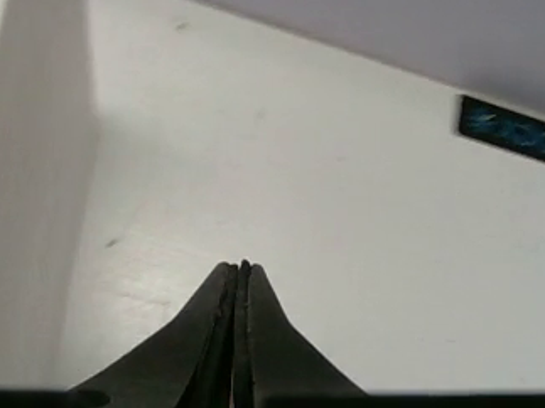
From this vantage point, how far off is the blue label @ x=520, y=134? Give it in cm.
48.9 cm, roughly.
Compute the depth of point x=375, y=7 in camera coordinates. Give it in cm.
Close to 42.6 cm.
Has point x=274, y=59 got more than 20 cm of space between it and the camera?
yes
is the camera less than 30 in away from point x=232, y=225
yes
